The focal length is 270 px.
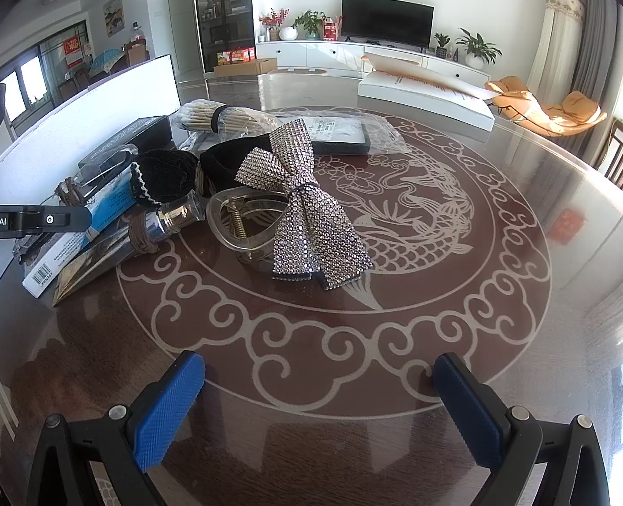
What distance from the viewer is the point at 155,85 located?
29.1cm

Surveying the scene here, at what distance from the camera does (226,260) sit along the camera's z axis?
6.04 inches

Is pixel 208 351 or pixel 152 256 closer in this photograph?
pixel 208 351

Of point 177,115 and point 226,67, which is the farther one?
point 226,67

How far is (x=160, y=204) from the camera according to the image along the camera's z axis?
14.6cm

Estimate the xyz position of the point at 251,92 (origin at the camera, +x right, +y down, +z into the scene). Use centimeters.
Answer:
(-9.9, -26.6, 38.3)

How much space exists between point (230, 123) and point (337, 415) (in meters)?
0.224

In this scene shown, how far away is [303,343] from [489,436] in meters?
0.089

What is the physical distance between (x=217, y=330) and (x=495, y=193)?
245 mm

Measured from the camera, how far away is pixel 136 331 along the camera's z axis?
4.85 inches

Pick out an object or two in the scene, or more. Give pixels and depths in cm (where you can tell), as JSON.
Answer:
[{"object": "orange lounge chair", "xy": [550, 110]}, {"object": "white flat box", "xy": [427, 92], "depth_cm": 31.9}, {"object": "rhinestone bow", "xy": [308, 211], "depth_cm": 10.2}, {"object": "TV", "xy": [386, 15]}]

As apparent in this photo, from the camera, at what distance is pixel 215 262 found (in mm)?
153

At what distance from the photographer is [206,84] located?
0.466 metres

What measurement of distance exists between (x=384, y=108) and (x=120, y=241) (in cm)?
33.8

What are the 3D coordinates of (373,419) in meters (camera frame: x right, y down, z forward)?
(0.026, 0.069, 0.096)

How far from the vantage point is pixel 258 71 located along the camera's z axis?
7.604 feet

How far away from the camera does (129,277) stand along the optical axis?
0.481ft
